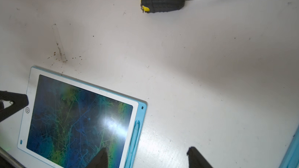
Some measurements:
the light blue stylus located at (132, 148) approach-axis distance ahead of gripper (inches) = 3.8
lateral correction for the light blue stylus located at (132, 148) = left
